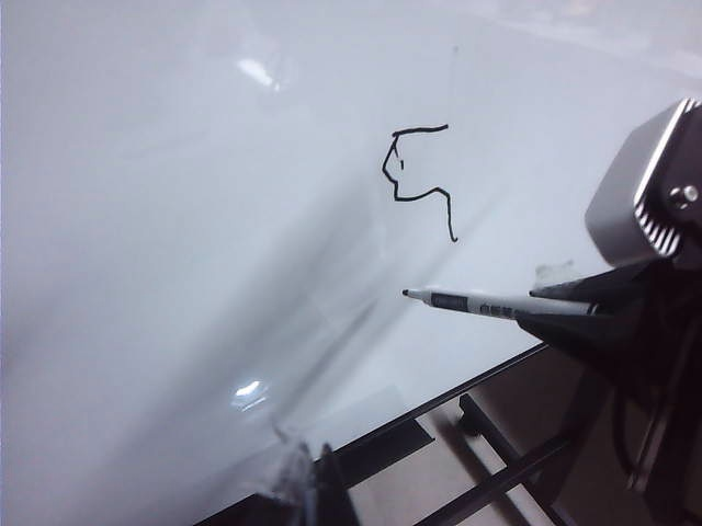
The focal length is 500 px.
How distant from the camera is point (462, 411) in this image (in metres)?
1.247

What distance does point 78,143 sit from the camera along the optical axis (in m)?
0.213

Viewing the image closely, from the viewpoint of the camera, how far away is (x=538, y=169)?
378 mm

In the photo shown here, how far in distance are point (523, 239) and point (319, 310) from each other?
192 mm

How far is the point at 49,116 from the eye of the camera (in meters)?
0.202

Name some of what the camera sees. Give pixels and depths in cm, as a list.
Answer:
- pen (483, 304): 30.2 cm

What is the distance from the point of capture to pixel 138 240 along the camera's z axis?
0.822ft

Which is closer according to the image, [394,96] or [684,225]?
[684,225]

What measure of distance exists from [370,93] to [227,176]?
88mm

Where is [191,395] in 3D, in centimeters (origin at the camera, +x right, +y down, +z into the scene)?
(-11.2, 8.7, 33.2)

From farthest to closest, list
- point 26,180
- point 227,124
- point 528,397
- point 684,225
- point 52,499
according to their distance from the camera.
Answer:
point 528,397, point 52,499, point 227,124, point 26,180, point 684,225

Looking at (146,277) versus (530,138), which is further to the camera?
(530,138)

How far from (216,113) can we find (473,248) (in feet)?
0.766

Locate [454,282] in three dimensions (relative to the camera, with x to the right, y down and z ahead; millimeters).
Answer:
(78, 15, 411)

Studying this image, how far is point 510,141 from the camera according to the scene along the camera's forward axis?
0.346m

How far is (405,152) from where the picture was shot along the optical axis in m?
0.304

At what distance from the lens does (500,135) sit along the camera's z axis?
0.337 metres

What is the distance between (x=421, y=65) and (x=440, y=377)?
316 millimetres
